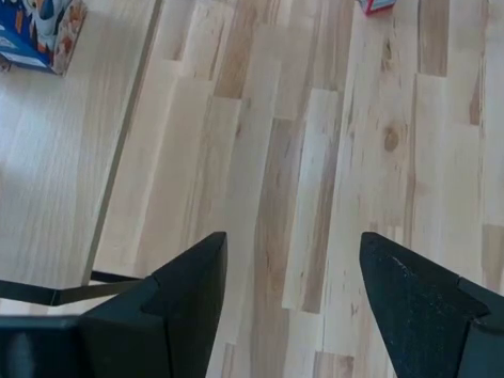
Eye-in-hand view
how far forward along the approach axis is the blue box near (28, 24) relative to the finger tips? Approx. 0.181 meters
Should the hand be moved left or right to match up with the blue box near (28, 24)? Left
